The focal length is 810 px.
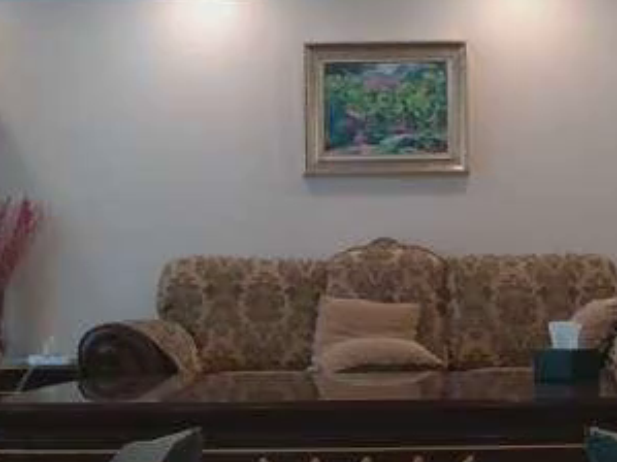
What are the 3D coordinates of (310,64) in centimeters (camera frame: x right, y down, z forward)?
(1.6, -83.9, 414.6)

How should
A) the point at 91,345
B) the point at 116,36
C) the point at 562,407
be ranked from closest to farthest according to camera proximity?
1. the point at 562,407
2. the point at 91,345
3. the point at 116,36

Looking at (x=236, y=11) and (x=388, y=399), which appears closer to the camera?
(x=388, y=399)

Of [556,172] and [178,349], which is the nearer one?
[178,349]

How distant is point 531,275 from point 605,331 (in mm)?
597

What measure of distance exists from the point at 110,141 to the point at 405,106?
4.937 ft

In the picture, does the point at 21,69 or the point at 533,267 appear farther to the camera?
the point at 21,69

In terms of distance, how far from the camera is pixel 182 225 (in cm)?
411.6

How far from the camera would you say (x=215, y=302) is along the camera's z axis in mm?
3728

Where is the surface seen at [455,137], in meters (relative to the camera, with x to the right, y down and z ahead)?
(0.739, -0.470, 4.055)

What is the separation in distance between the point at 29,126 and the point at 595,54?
2.900 meters

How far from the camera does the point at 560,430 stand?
5.625ft

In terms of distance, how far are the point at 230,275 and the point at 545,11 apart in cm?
208.4

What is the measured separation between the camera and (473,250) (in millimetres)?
3986

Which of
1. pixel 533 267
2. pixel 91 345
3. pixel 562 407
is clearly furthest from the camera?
pixel 533 267

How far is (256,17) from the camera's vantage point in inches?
165.88

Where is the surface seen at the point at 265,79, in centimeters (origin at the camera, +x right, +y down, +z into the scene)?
(-21.4, -76.9, 417.3)

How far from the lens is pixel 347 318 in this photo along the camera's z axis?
3.568m

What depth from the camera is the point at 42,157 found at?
13.829ft

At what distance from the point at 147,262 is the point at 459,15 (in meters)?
2.014

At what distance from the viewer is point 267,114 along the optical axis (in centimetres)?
415.1

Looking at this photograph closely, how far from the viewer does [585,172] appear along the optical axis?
3.991 m

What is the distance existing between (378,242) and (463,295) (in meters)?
0.514
